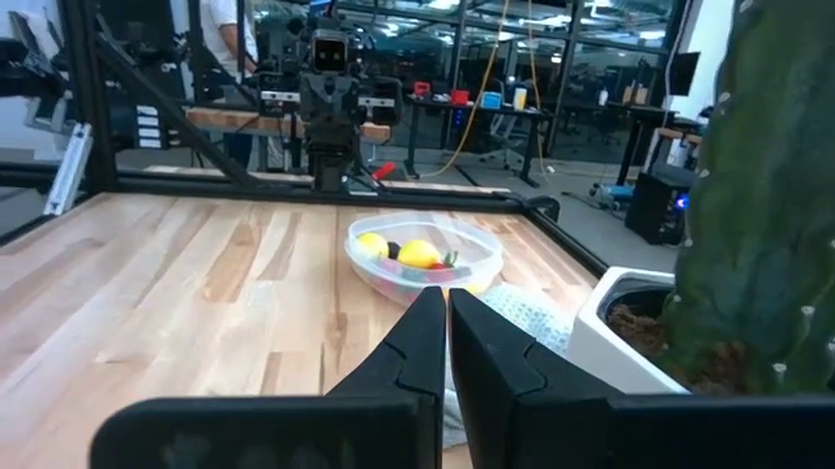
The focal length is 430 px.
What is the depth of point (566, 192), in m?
4.565
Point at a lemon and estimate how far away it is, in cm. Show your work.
Position in the image: (419, 254)
Opposite edges: (399, 254), (439, 254)
Span in the image = 439 - 399 = 40 px
True span: about 4.6 cm
Depth = focal length * true span / span in the image = 430 * 4.6 / 40 = 49.4 cm
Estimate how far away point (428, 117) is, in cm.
471.8
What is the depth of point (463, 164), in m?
4.984
